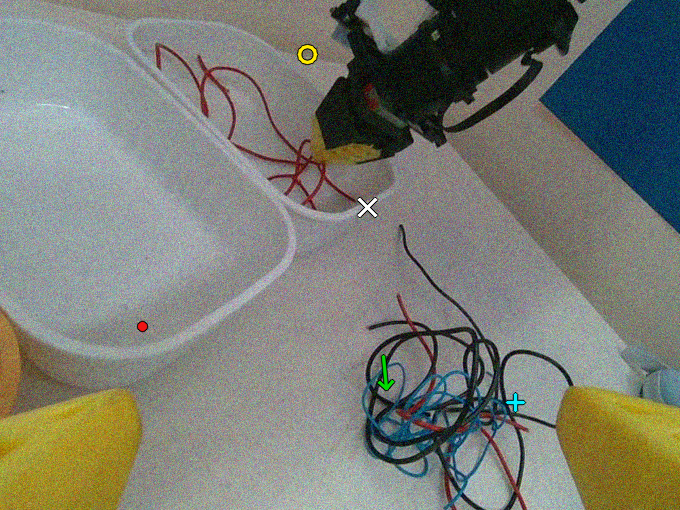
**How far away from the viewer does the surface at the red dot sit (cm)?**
24.9

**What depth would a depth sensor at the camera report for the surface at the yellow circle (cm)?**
64.4

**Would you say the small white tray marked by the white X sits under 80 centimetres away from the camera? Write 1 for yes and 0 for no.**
1

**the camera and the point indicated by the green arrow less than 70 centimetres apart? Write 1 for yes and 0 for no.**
1

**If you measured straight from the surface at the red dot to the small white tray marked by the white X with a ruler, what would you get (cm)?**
18.3

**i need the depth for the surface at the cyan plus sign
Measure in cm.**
37.5

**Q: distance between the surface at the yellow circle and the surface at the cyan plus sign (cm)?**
55.9

